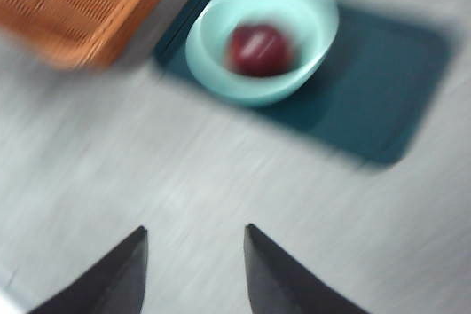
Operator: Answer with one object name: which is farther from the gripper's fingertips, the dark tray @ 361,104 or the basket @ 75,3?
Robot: the basket
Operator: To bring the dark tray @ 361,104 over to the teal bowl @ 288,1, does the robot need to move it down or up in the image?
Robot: up
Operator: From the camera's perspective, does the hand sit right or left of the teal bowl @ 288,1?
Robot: left
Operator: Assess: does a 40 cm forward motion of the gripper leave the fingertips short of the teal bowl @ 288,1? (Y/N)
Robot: N
